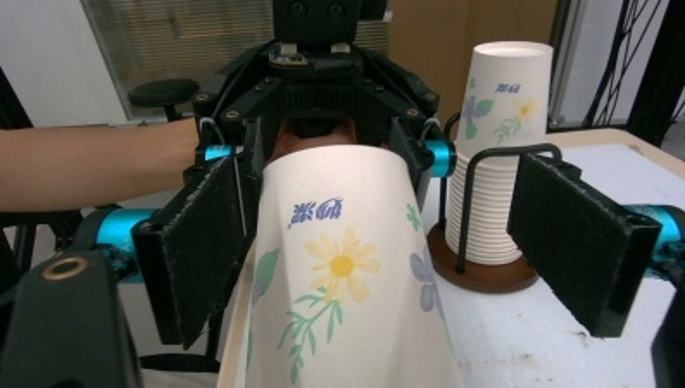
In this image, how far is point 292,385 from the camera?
83mm

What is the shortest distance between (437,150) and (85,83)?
233.7 centimetres

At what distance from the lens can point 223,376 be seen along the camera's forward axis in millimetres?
272

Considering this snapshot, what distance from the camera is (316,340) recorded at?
0.085m

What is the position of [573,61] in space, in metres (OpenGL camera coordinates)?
(1.023, 0.588, -1.641)

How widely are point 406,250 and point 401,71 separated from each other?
12.2 centimetres

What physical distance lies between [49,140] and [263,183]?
12.29 inches

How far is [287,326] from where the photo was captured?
0.289 ft

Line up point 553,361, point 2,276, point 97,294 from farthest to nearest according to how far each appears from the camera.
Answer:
point 2,276
point 553,361
point 97,294

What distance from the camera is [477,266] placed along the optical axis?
32.7 cm

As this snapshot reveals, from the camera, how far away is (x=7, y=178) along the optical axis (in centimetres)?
32.6

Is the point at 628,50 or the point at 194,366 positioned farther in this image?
the point at 628,50

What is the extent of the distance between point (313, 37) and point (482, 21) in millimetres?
1643

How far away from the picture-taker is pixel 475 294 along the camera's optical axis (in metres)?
0.317

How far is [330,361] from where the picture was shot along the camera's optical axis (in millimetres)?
82

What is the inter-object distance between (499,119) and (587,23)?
5.637ft

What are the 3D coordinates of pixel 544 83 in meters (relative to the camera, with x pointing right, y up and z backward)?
(0.141, 0.077, -0.259)

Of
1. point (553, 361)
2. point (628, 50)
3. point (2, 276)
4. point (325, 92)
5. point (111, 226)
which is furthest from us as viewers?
point (628, 50)

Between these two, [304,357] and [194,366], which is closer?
[304,357]

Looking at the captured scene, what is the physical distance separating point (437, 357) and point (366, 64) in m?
0.155

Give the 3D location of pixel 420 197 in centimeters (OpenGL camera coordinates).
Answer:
(2.8, -0.1, -13.3)

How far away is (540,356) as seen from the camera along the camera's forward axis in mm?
263

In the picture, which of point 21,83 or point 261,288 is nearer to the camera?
point 261,288
